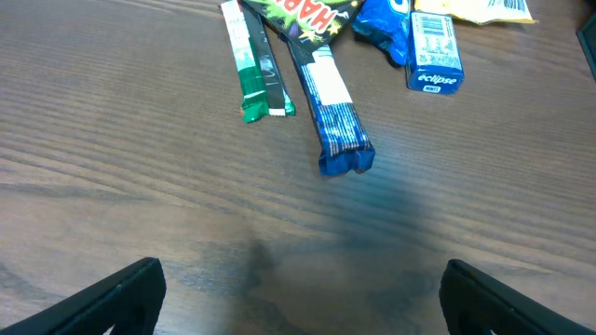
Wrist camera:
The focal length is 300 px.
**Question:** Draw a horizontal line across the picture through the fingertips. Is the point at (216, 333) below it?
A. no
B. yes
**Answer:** B. yes

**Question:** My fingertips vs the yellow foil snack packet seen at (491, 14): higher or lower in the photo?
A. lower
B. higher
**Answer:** A. lower

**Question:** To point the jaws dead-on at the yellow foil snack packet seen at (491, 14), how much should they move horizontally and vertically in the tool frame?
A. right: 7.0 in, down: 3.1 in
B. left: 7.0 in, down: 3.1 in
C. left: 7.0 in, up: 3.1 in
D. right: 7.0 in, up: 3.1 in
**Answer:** D. right: 7.0 in, up: 3.1 in

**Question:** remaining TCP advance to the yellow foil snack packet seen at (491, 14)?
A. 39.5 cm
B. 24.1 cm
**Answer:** B. 24.1 cm

